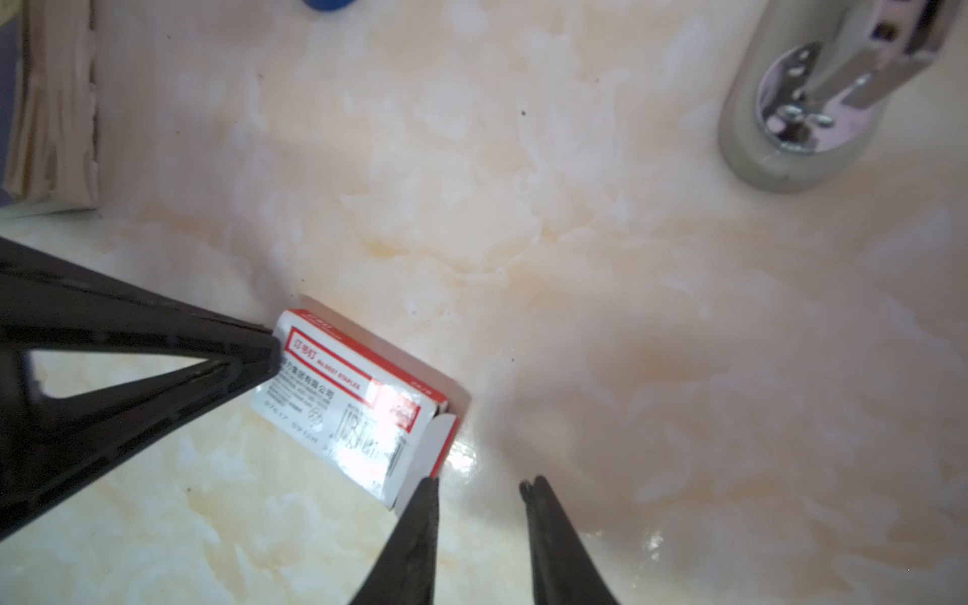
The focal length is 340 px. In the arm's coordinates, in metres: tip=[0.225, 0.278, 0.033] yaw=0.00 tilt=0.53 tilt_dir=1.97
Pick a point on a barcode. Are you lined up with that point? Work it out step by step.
Barcode: pixel (367, 437)
Going straight down, the gripper lands at: (494, 455)
Offset right in the image ≈ -0.044 m
Offset up in the image ≈ 0.007 m
Image right, in the arm's axes = (cos(yaw), sin(yaw)) = (cos(0.00), sin(0.00)) = (1.000, 0.000)
Image up, in the arm's axes = (-sin(yaw), cos(yaw)) = (0.000, 1.000)
Move = offset right × image right + offset up × image up = -0.044 × (1.000, 0.000) + 0.007 × (0.000, 1.000) = (-0.044, 0.007) m
Goal = tip + move = (0.225, 0.278) + (-0.044, 0.007) = (0.181, 0.285) m
Distance to move = √((-0.044)² + 0.007²) = 0.045 m
Lined up (within 0.02 m)? 0.045 ≥ 0.02, so no
